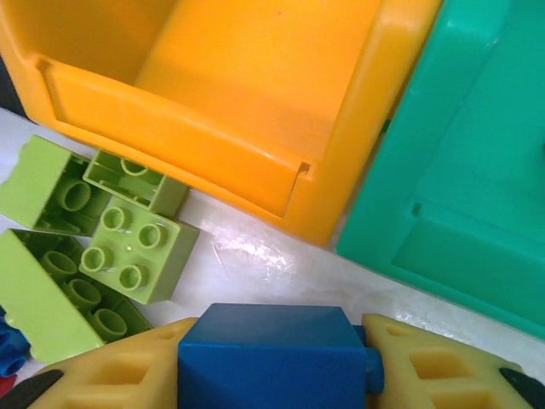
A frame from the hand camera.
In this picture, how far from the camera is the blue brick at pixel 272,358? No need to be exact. I'd say 0.07 metres.
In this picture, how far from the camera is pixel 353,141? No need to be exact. I'd say 0.08 metres.
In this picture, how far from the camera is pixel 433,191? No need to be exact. I'd say 0.12 metres.
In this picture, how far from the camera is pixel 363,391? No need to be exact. I'd say 0.07 metres.
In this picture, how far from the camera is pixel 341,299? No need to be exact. I'd say 0.13 metres.
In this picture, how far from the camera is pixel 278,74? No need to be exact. I'd say 0.14 metres.
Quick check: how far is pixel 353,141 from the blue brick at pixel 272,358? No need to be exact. Close to 0.05 metres.
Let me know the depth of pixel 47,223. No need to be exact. 0.13 metres or so.
